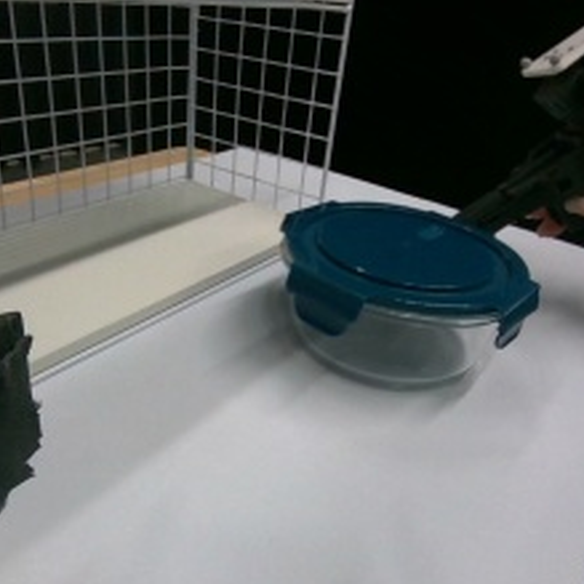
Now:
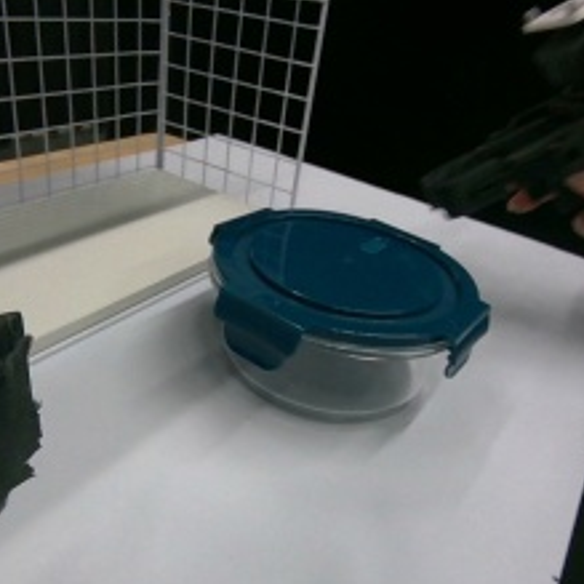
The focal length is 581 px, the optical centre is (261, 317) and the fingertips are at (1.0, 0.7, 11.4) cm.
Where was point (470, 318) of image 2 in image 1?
[520, 293]
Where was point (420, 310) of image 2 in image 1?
[472, 286]
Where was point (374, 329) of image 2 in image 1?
[431, 300]
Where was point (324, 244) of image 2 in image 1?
[384, 230]
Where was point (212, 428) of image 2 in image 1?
[279, 394]
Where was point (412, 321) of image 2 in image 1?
[465, 294]
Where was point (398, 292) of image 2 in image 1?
[452, 270]
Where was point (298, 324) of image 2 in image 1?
[361, 293]
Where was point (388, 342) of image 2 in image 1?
[443, 311]
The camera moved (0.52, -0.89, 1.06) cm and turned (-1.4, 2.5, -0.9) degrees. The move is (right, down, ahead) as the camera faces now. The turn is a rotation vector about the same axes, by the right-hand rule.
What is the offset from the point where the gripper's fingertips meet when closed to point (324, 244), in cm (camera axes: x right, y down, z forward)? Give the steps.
In image 1: (384, 230)
Lens distortion: too large to triangulate
Depth ≈ 33.6 cm
Right of the camera = (x − centre x) × depth / focal length = (324 − 261) × 33.6 / 581 = 3.6 cm
Down from the camera = (y − centre y) × depth / focal length = (244 − 317) × 33.6 / 581 = -4.2 cm
From the fingertips = (right, down, depth) − fingertips = (3.6, -4.2, 33.6) − (1.0, 0.7, 11.4) = (2.6, -4.9, 22.2) cm
Between the fingers? no
